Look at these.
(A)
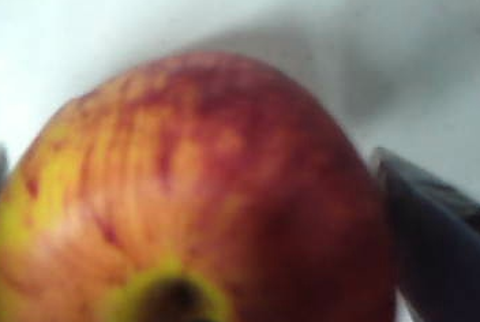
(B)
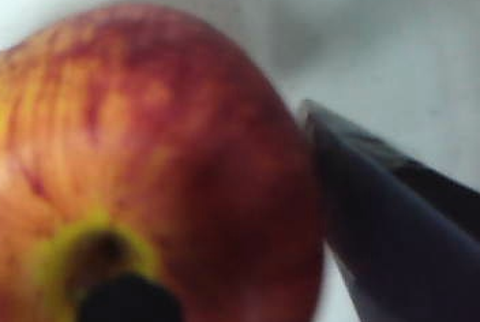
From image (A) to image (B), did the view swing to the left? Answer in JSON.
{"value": "no"}
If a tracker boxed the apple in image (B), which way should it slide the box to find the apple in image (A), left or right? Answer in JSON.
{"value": "right"}
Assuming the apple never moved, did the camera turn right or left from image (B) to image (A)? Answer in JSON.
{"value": "left"}
